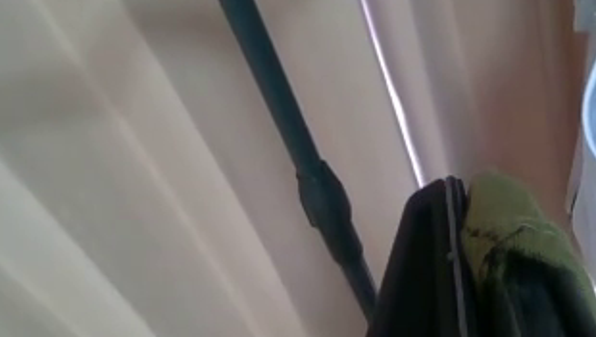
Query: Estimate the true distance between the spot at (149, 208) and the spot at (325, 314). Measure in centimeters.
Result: 29.1
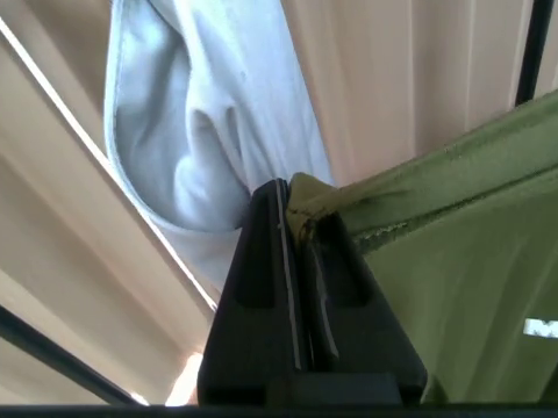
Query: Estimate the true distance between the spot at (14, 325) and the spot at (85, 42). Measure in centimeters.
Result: 31.4
